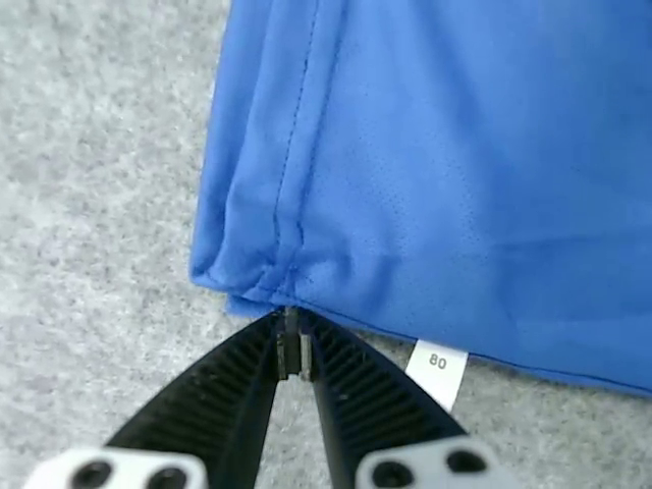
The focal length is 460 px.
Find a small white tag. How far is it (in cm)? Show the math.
Position in the image: (435, 366)
Endpoints: (408, 365), (461, 383)
Span in the image = sqrt((461 - 408)^2 + (383 - 365)^2) = 56 px
True span: about 1.7 cm
Distance = focal length * true span / span in the image = 460 * 1.7 / 56 = 14.0 cm
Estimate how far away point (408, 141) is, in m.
0.126
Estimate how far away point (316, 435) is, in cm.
14.0
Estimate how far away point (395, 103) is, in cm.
12.5
